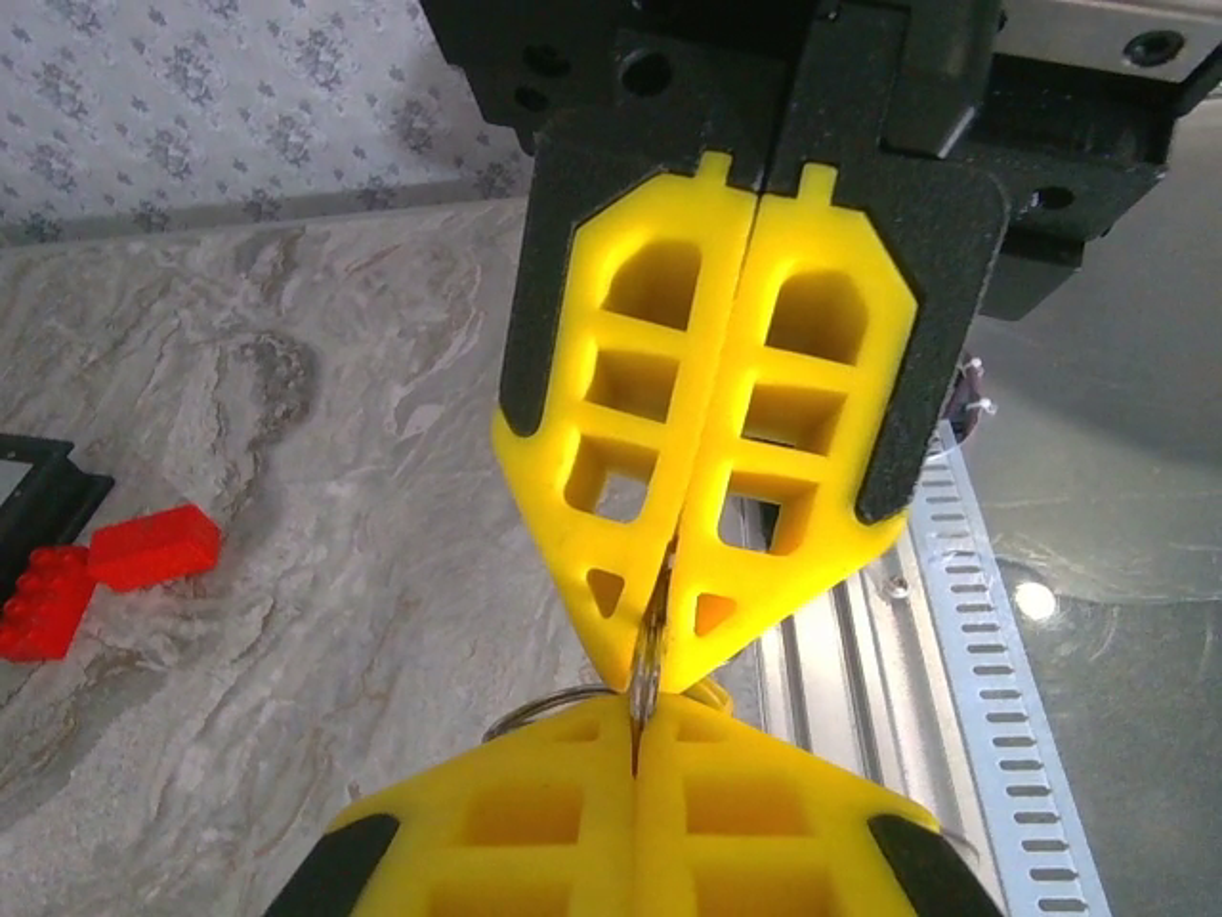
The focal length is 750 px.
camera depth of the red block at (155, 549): 41.9 centimeters
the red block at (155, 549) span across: 4.0 centimeters
